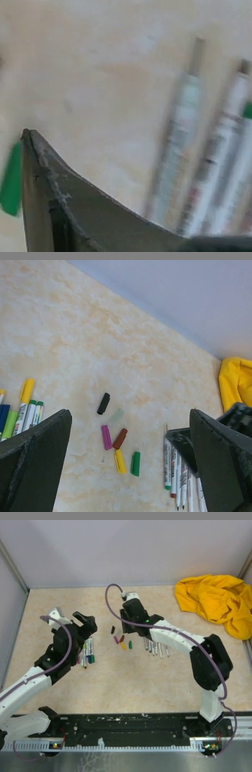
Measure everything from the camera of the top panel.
From the viewpoint of this photo, point x=169, y=169 is 0.258 metres away.
The distance between the lens and point x=44, y=131 is 0.256 metres.
The picture puts point x=217, y=114 at a depth of 0.266 metres.
